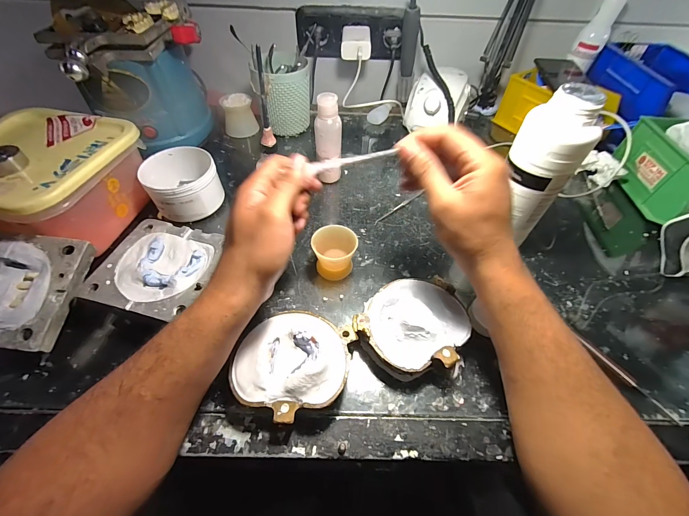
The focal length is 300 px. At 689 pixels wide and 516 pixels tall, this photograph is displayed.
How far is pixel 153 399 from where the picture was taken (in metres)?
0.216

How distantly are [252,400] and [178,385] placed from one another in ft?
0.203

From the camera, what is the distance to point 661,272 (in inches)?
15.39

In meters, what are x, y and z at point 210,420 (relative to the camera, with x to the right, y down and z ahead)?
(-0.121, 0.146, 0.272)

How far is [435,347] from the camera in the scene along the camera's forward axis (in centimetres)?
28.6

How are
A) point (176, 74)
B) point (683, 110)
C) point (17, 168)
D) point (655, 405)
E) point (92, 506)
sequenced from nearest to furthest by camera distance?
point (92, 506), point (655, 405), point (17, 168), point (176, 74), point (683, 110)

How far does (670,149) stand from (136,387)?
0.696m

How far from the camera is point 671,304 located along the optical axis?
1.345ft

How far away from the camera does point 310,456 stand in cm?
25.8

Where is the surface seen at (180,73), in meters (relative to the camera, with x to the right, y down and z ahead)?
(-0.248, -0.279, 0.458)

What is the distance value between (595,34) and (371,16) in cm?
40.8

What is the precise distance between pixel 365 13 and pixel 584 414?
667mm

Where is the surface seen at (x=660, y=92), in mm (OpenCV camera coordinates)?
(505, -265, 485)

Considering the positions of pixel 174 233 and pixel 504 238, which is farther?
pixel 174 233

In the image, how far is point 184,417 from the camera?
0.767 ft

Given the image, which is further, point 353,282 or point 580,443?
point 353,282

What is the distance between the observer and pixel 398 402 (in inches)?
11.22

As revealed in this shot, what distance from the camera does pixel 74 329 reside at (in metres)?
0.329

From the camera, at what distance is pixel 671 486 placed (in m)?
0.197

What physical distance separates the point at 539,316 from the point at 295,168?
23.1cm

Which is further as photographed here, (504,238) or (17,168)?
(17,168)

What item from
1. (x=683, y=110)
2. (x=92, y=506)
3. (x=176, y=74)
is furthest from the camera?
(x=683, y=110)

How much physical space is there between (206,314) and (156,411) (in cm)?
7.5
